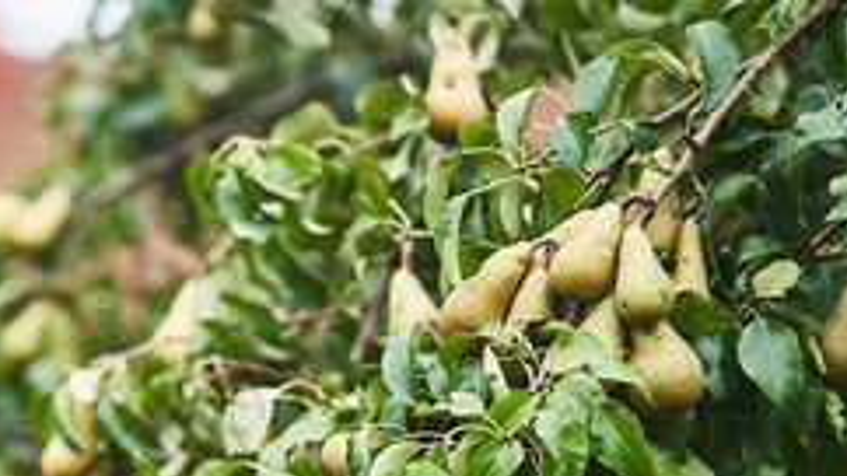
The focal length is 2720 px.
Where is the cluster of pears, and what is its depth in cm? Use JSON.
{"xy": [593, 285], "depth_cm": 199.9}
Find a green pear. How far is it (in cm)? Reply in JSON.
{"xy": [453, 89], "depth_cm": 232.3}
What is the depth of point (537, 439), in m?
1.939
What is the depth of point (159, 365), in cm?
241.3
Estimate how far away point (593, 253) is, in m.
1.986
